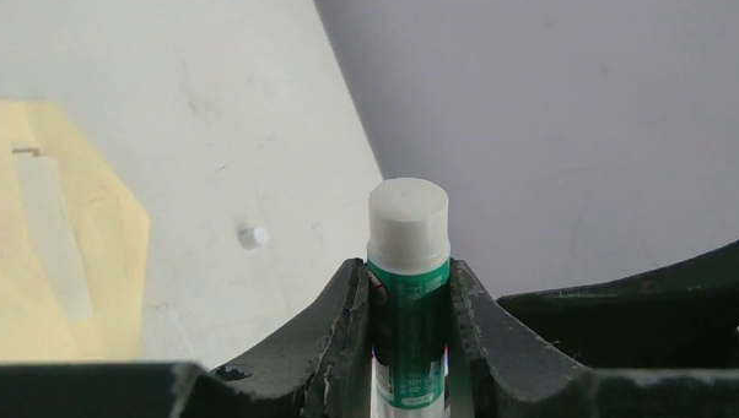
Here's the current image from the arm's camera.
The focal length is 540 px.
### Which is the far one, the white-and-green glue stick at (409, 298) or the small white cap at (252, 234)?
The small white cap, it's more distant.

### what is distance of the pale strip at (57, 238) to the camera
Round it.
Close to 41 centimeters.

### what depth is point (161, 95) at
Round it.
The depth is 53 centimeters.

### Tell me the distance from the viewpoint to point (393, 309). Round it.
Around 13 centimeters.

